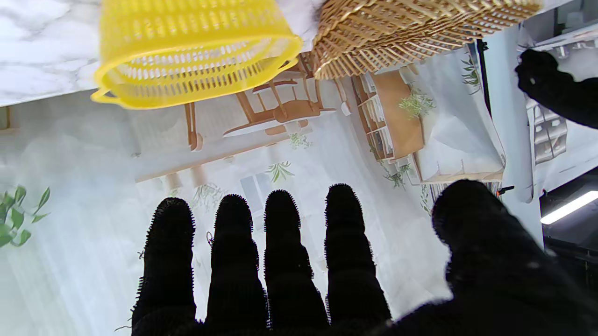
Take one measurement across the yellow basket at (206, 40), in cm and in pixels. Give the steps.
Real size ≈ 15.6 cm
Edge pixels: (100, 54), (297, 54)
Apparent size = 297 - 100 = 197 px
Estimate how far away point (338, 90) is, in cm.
92.2
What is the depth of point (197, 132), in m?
0.655
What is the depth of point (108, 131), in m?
0.576
